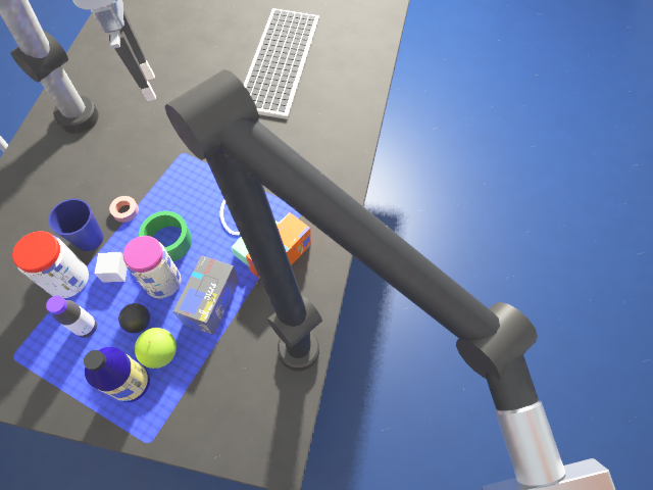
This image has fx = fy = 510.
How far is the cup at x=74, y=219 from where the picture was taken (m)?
The camera is 1.052 meters from the cup at x=74, y=219.

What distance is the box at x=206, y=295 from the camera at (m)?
Close to 0.945 meters.

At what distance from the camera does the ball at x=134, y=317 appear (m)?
0.945 meters, roughly.

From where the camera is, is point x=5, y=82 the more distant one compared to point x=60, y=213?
yes

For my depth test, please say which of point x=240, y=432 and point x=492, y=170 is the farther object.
The farther one is point x=492, y=170.

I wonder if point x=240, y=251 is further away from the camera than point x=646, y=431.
no

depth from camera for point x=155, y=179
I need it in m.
Roughly 1.148 meters from the viewpoint.

